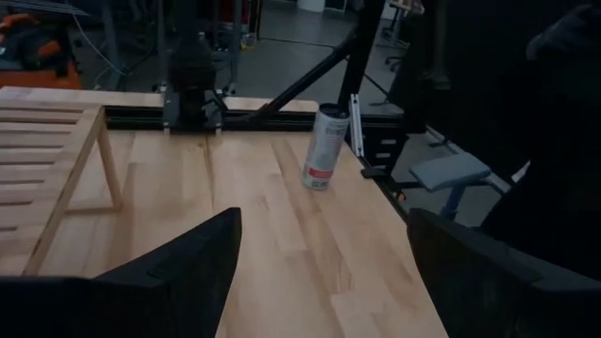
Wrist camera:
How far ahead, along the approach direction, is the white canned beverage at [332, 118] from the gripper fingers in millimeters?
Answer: roughly 398 mm
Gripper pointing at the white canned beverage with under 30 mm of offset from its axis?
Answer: no
